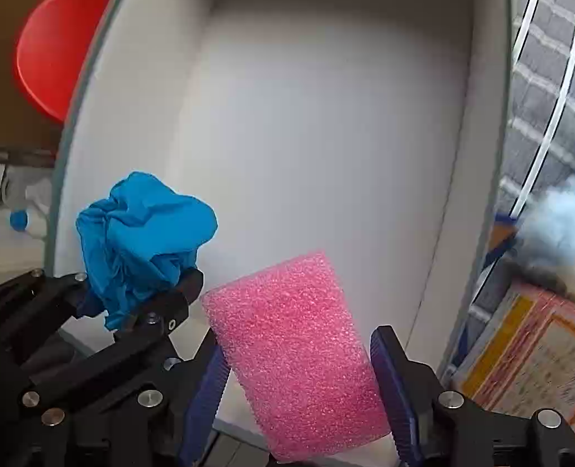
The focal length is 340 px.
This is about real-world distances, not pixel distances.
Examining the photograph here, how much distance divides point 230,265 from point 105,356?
12.4 centimetres

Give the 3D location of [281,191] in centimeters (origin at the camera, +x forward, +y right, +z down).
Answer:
(21.3, -0.4, -2.6)

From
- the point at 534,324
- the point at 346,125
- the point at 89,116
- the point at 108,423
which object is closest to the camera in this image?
the point at 108,423

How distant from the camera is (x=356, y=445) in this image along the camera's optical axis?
10.0 centimetres

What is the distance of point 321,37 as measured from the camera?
0.20 metres

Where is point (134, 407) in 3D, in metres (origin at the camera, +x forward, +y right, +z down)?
(0.068, -0.037, 0.041)

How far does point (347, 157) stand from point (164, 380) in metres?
0.16

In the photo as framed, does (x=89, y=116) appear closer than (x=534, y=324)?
No

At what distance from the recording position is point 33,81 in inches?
15.34

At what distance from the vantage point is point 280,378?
10.4 centimetres

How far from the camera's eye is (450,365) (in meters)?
0.19

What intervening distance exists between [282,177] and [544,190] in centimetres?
16.6

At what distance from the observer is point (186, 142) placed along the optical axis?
236 millimetres

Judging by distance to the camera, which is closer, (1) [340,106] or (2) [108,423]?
(2) [108,423]

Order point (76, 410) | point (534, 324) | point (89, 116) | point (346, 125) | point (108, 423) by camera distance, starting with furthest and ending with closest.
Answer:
point (346, 125), point (89, 116), point (534, 324), point (76, 410), point (108, 423)

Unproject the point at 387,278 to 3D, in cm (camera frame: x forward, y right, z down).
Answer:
(19.4, 5.8, 2.6)

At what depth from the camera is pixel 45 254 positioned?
165mm

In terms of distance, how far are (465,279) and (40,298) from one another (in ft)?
0.60

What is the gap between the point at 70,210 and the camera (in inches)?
6.78

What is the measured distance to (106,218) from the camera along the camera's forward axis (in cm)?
13.5

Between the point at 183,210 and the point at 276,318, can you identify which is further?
the point at 183,210

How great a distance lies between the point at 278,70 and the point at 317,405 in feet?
0.66

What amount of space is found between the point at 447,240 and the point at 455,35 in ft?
0.46
